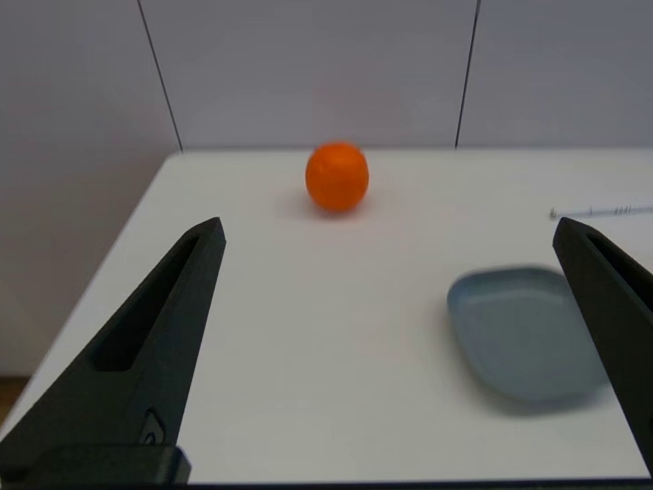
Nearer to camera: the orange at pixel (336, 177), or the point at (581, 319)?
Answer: the point at (581, 319)
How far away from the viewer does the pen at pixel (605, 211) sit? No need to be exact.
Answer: 49 centimetres
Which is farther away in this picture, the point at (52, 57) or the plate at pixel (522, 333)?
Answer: the point at (52, 57)
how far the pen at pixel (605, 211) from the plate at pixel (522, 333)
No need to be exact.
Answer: 24 centimetres
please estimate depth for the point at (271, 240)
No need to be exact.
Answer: 49 centimetres
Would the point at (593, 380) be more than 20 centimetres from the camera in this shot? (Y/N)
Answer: Y
